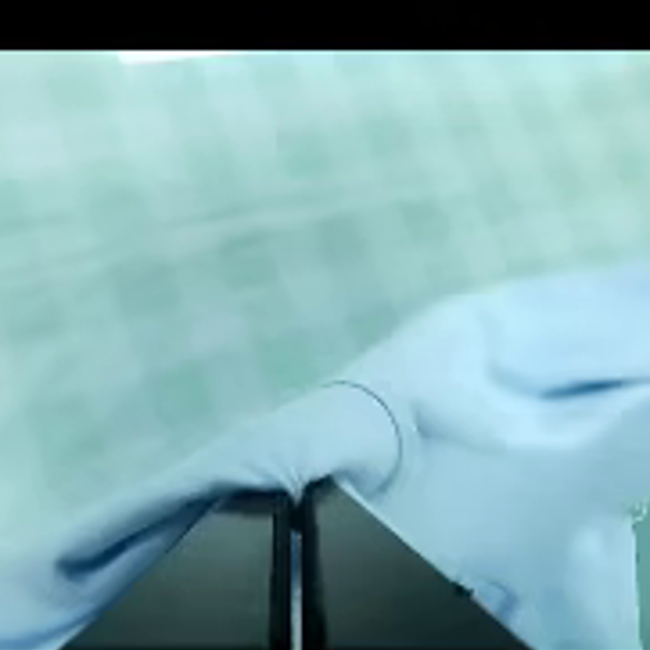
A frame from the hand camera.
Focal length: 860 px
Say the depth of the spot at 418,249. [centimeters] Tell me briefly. 67.4 centimeters, roughly.
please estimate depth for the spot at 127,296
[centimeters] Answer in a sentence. I'd say 57.0 centimeters.
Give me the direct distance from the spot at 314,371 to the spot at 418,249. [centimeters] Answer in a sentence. It's about 14.0 centimeters.
